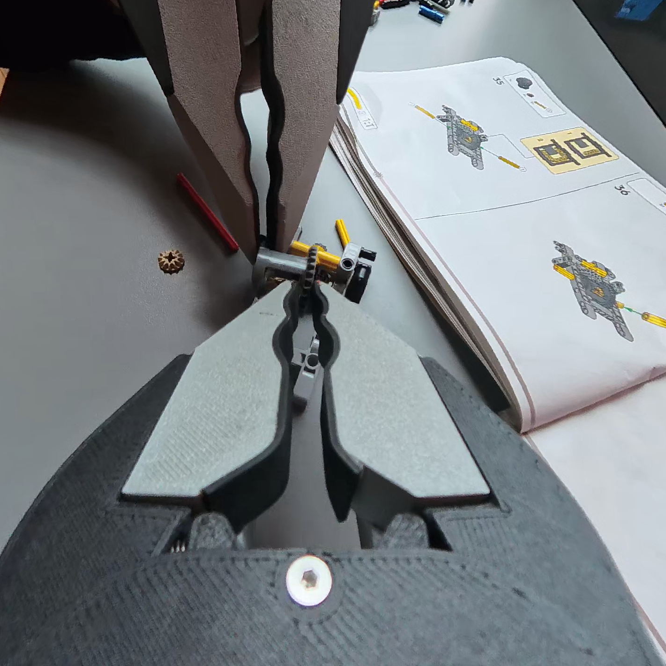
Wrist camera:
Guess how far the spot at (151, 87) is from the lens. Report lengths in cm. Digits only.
24.7
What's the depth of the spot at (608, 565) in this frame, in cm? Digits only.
6.0
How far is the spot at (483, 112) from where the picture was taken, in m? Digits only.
0.286
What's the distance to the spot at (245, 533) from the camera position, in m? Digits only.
0.143
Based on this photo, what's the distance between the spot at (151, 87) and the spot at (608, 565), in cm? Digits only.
32.4
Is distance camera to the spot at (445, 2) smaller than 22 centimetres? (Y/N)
N
